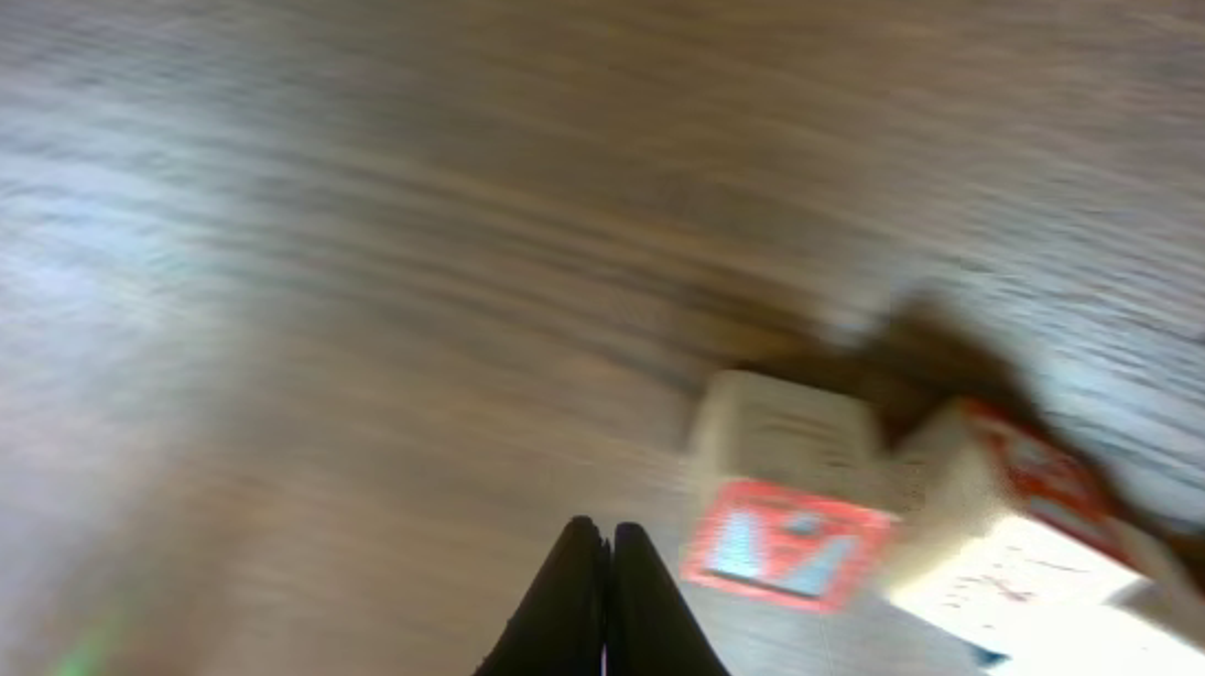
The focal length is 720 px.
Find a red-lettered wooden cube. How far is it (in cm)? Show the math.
Position in the image: (791, 531)
Endpoints: (764, 597), (814, 390)
Size in the image = √((814 - 764)² + (597 - 390)²) = 213 px
Real size ≈ 4.0 cm
Distance = focal length · real size / size in the image = 720 · 4.0 / 213 = 13.5 cm
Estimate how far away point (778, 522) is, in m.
0.124
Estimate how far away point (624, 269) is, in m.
0.137
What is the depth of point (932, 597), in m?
0.128
